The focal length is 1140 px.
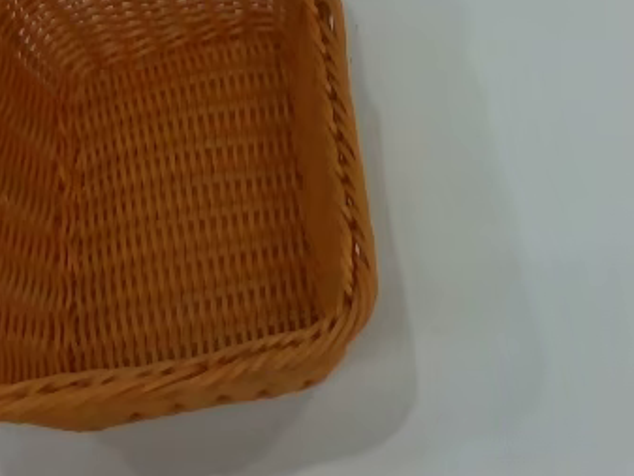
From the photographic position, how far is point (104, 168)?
0.64 m

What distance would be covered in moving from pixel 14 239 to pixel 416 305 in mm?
207

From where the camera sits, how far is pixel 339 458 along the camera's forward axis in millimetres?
517

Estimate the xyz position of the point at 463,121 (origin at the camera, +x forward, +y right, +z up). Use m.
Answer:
(0.609, 0.078, 0.062)

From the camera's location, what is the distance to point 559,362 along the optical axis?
52.4 cm

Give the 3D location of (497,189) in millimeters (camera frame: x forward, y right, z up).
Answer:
(581, 92, 25)

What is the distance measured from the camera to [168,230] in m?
0.61

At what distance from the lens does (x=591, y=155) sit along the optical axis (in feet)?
1.91

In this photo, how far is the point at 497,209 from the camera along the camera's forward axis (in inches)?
22.62

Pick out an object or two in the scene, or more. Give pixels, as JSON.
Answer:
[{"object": "brown basket", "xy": [142, 158]}]

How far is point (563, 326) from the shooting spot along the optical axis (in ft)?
1.75

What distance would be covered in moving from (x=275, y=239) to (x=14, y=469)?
17.1cm

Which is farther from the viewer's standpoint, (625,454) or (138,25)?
(138,25)

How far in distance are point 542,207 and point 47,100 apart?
29.1cm

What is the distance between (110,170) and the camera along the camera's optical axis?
0.64 meters

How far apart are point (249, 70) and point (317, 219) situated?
0.431 feet
